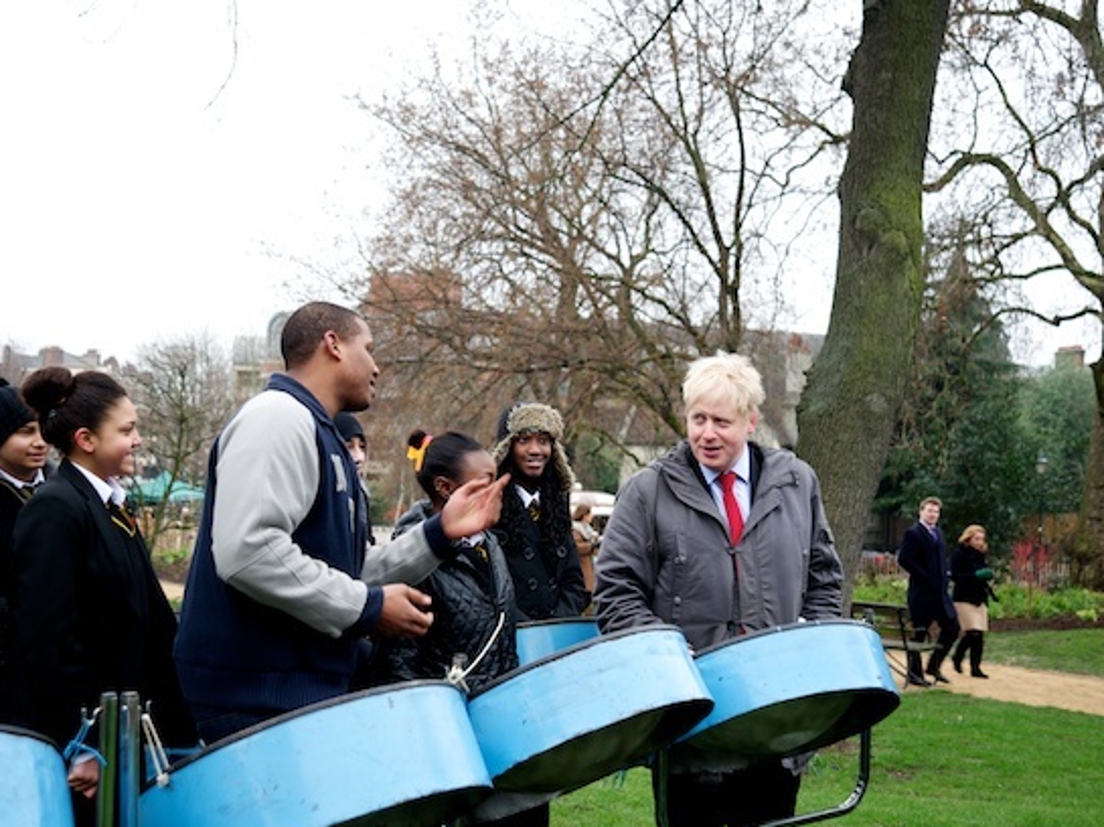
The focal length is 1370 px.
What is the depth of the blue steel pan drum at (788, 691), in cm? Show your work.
Opposite edges: (676, 741), (897, 685)
True size ≈ 39.1 cm
Apparent size = √((897 - 676)² + (741 - 685)²) = 228 px
Depth = focal length · true size / apparent size = 1370 · 39.1 / 228 = 234.9 cm
